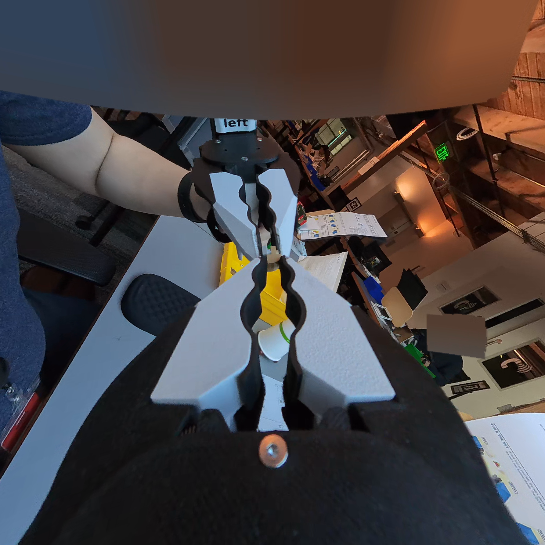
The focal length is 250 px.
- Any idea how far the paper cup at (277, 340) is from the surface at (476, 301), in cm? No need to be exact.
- About 515 centimeters.
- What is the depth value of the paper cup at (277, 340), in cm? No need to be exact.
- About 61 centimeters.
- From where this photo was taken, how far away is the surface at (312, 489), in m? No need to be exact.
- About 0.04 meters.
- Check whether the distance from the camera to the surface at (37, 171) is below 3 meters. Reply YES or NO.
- YES.
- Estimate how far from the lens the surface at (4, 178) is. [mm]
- About 238 millimeters.
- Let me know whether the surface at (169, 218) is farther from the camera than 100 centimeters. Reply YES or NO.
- NO.
